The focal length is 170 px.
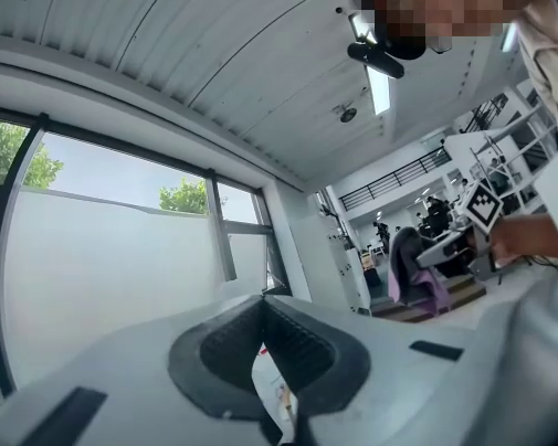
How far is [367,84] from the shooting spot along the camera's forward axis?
151.3 centimetres

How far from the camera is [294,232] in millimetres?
2204

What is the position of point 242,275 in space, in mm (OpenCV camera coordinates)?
(-392, 584, 1770)

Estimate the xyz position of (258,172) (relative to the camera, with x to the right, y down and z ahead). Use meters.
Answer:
(-0.273, -0.671, 2.136)

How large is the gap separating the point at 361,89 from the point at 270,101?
45.73 inches

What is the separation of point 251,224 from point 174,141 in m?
1.263

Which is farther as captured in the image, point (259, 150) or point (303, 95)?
point (259, 150)

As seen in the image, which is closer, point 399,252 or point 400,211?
point 399,252

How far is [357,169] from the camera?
2888 millimetres

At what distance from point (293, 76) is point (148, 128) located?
140.3 centimetres

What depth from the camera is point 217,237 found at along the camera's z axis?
155.4cm

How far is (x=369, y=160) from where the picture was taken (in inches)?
107.48

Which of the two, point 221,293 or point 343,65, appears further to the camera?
point 343,65

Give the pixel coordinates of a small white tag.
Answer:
(272,393)

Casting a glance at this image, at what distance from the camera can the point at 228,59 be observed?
94.2 centimetres

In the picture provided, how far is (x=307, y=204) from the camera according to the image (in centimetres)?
340.7

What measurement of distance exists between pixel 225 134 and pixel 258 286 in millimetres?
1562

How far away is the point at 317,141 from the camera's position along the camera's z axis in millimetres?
2341
